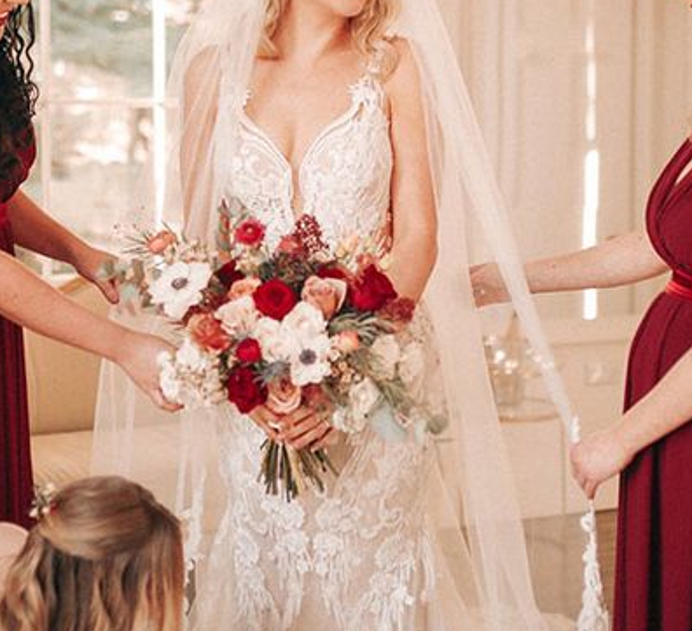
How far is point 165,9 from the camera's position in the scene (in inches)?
241

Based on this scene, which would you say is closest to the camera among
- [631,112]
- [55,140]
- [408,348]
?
[408,348]

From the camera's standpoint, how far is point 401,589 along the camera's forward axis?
3115mm

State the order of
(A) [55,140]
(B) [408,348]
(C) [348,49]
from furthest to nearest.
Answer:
(A) [55,140], (C) [348,49], (B) [408,348]

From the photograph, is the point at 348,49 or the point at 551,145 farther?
the point at 551,145

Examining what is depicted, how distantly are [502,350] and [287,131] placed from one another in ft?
10.1

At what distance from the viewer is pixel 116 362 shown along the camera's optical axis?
10.4ft

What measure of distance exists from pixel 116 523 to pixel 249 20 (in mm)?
1271

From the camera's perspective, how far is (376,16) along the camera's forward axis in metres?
3.22

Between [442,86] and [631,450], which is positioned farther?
[442,86]

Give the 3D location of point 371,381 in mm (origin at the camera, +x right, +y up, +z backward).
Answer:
(43, -112, -2715)

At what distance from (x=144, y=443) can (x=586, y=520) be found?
96 cm

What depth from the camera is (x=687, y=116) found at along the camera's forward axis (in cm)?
713

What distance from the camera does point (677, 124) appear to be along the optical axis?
720cm

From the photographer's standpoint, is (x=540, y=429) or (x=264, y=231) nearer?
(x=264, y=231)

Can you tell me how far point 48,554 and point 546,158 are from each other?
4.88m

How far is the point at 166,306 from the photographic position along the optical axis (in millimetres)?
2711

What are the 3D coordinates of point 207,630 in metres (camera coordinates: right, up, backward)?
(-0.28, -0.64, -3.32)

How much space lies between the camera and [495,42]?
6.64 m

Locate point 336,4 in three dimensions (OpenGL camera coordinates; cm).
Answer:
(-2, 62, -316)

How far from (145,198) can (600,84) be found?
2.20m

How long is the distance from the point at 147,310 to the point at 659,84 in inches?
181

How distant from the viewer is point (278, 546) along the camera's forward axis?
3154mm
